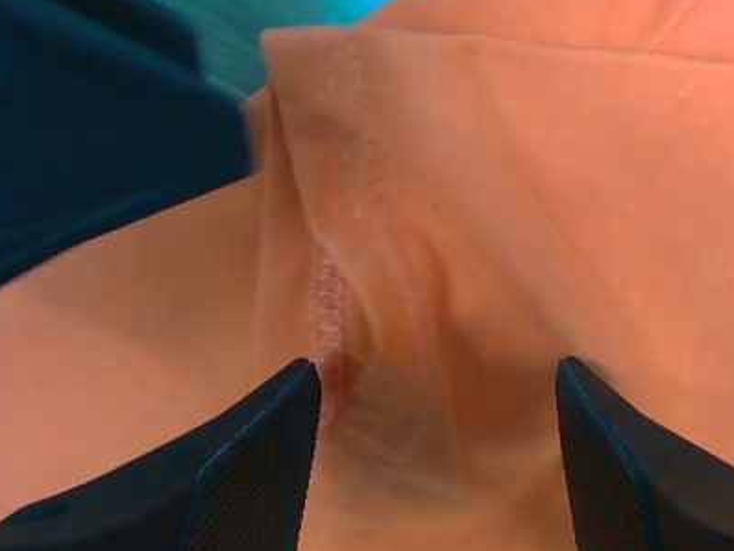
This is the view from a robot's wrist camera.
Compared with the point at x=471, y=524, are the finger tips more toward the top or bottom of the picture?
The finger tips are nearer the top of the picture than the point at x=471, y=524.
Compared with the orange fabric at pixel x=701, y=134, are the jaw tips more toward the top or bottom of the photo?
The jaw tips are closer to the bottom edge than the orange fabric at pixel x=701, y=134.
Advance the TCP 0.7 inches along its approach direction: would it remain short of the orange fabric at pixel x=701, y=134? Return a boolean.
true
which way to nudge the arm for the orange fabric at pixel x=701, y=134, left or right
Looks like right.
